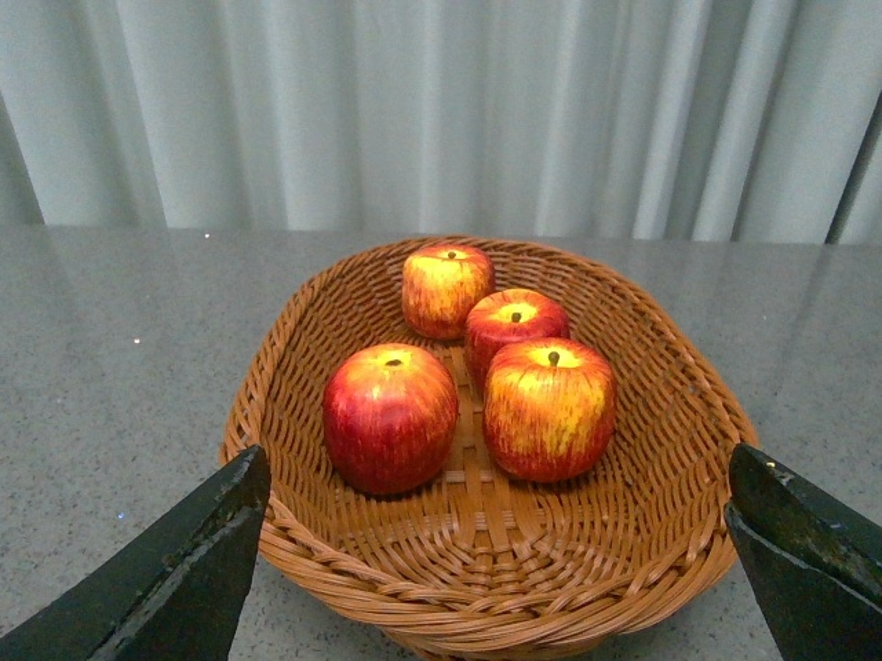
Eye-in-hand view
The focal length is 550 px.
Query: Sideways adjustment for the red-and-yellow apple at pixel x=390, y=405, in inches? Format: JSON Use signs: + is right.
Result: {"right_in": -1.3}
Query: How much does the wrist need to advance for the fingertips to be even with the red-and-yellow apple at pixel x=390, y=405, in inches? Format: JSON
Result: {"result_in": 5.0}
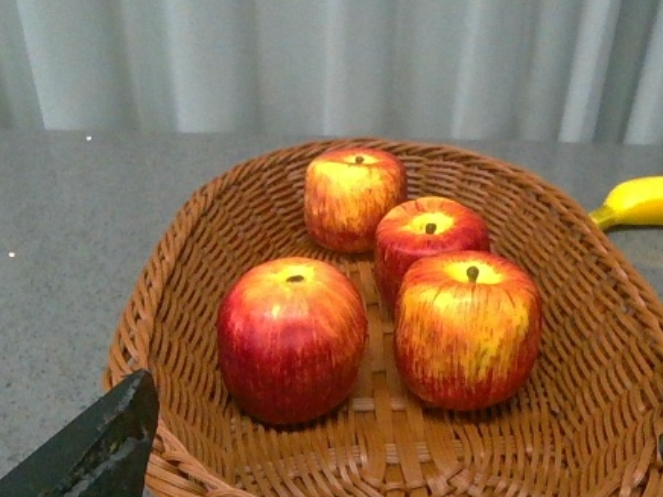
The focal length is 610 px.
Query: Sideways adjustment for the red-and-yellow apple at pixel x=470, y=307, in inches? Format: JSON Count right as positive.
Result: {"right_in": 1.7}
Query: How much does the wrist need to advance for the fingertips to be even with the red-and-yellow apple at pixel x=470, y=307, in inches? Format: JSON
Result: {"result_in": 5.3}
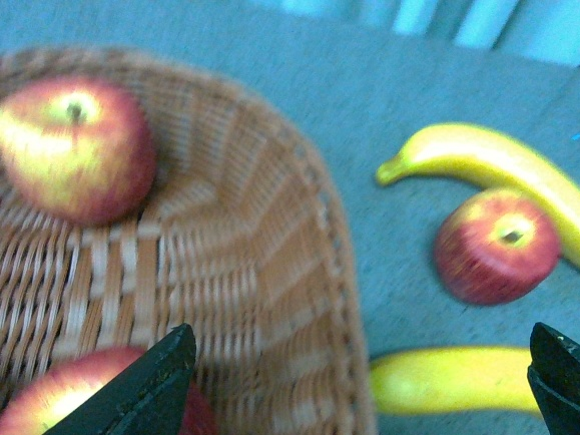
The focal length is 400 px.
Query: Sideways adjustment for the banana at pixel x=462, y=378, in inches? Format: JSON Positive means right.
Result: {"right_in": 2.6}
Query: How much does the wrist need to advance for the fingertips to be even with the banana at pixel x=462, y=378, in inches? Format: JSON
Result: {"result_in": 2.6}
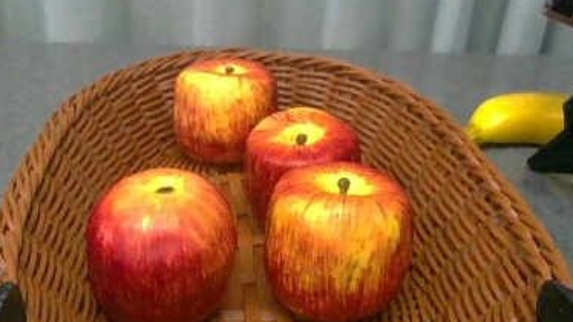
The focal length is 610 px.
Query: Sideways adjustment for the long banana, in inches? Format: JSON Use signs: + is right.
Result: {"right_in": 9.3}
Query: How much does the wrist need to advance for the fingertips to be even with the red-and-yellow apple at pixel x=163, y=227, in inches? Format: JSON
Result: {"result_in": 5.2}
